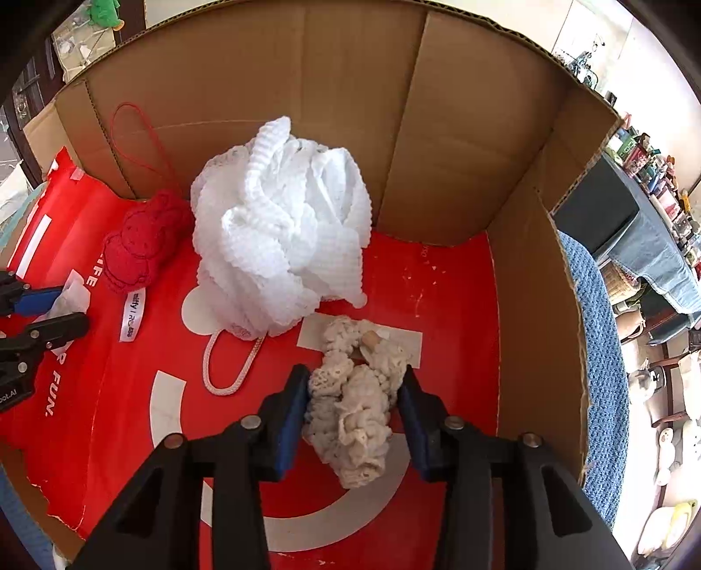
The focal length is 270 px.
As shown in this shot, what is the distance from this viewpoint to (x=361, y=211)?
0.109 meters

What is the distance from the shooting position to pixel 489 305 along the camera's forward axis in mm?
128

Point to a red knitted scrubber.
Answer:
(140, 245)

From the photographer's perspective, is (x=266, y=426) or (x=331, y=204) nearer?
(x=266, y=426)

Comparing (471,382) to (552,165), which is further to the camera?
(471,382)

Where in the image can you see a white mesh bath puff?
(280, 245)

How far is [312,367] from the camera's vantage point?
0.421 feet

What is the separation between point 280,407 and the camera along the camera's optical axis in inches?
3.41

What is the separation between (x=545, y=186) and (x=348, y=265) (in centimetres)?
9.9

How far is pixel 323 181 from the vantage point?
93mm

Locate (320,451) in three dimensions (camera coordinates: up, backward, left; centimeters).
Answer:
(-5.8, -9.4, 1.2)

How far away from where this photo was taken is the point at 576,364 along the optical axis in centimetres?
6.2

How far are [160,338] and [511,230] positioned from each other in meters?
0.198

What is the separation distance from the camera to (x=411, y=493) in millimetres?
104

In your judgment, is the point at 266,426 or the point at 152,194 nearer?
the point at 266,426

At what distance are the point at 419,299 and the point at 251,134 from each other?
5.20 inches

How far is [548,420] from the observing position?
0.067 metres

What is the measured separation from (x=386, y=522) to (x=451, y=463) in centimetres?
6.8

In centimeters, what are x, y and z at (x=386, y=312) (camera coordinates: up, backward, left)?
(-0.4, -14.6, -1.9)
